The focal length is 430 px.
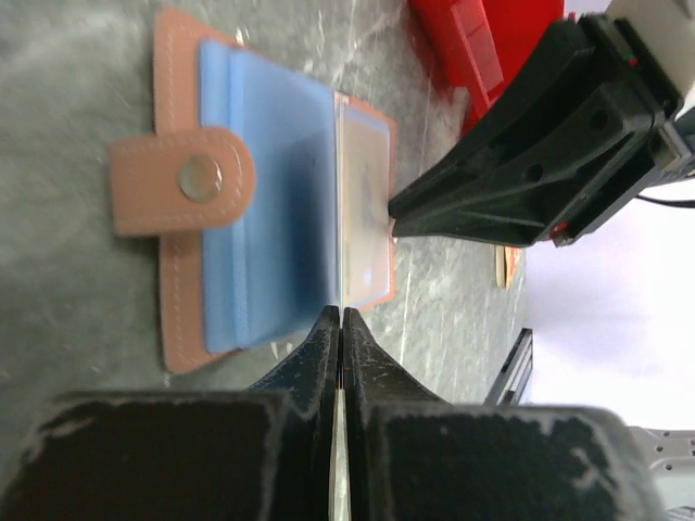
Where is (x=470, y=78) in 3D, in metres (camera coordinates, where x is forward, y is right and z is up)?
(0.295, 0.087, 0.129)

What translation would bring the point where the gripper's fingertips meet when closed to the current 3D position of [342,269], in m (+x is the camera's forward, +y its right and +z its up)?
(0.040, -0.003, 0.016)

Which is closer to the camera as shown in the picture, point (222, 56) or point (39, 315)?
point (39, 315)

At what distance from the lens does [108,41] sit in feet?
0.365

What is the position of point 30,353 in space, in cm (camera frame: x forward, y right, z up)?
(10.0, -7.5, -2.1)

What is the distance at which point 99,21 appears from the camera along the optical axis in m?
0.109

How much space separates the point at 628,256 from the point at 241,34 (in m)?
0.690

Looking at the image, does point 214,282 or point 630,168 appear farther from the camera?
point 630,168

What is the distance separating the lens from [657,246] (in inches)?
24.64

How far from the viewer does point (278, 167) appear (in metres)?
0.149

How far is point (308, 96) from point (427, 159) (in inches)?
6.24

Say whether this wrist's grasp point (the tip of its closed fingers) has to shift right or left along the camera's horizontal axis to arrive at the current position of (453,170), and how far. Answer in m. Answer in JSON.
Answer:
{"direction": "right", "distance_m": 0.053}

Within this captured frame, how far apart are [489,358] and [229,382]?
1.326 feet

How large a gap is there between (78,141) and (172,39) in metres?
0.040

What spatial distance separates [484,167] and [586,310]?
60.2 cm

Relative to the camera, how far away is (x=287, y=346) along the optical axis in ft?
0.584

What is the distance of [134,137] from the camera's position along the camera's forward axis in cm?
11.9

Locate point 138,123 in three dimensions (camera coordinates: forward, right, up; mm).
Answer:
(120, -59, 40)

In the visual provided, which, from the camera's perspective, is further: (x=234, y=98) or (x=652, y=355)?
(x=652, y=355)

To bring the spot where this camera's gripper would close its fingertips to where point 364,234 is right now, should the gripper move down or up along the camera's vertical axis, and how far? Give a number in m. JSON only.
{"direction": "up", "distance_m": 0.033}

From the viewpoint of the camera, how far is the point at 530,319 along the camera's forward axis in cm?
75.5

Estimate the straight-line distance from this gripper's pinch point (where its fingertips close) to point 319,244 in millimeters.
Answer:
38

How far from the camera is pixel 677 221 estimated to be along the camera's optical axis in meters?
0.606

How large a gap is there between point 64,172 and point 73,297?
0.031m

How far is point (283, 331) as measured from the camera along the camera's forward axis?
153mm

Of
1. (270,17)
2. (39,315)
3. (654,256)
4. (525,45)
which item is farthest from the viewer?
(654,256)

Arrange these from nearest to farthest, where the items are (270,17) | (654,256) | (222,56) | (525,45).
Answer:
(222,56) → (270,17) → (525,45) → (654,256)
